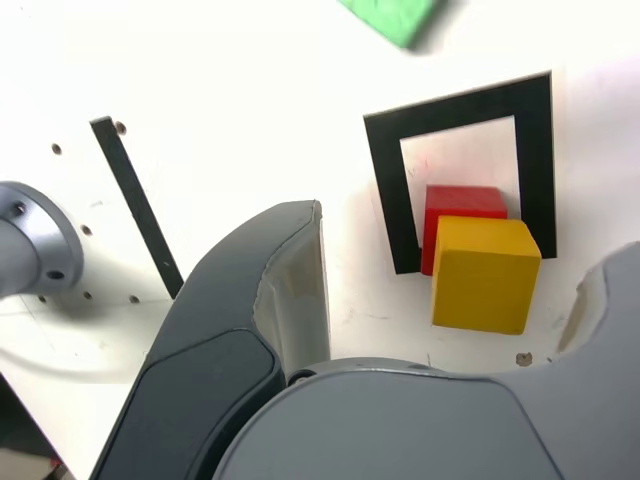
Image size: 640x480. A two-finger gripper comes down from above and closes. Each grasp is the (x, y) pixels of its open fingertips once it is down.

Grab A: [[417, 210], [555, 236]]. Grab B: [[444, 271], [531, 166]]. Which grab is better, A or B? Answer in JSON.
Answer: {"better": "A", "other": "finger_hits_object"}

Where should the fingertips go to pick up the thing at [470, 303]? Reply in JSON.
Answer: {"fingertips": [[412, 253], [545, 264]]}

